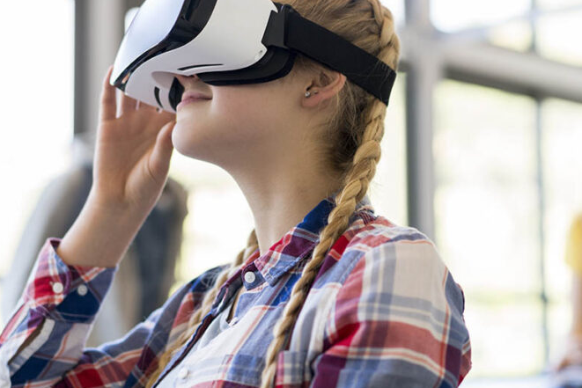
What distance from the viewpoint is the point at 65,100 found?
431 cm

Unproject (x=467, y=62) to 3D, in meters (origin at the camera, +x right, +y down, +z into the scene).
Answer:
(1.06, -0.79, 6.31)

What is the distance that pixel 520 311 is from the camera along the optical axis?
6.64 meters

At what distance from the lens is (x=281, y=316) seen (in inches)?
44.3

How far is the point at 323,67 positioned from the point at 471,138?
5.32 m

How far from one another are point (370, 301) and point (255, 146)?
0.97 feet

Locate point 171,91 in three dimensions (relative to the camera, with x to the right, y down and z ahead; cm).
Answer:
(-15, -13, 134)

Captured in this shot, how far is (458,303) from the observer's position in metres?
1.09

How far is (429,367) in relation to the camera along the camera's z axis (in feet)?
3.22

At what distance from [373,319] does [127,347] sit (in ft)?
1.89

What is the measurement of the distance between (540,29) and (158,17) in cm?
613

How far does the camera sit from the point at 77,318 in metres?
1.42

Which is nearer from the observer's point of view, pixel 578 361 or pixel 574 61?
pixel 578 361

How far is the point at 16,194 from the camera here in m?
4.13

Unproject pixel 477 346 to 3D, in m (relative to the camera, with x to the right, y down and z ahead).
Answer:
(1.11, 0.91, 6.34)

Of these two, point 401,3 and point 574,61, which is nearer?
point 401,3

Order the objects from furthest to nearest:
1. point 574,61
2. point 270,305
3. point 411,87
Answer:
1. point 574,61
2. point 411,87
3. point 270,305

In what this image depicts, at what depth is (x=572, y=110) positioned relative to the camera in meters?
7.22

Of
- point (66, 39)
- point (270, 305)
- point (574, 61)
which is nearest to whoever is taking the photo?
point (270, 305)

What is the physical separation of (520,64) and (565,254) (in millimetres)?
3662

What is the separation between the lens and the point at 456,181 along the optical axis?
635cm

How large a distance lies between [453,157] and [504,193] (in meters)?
0.53
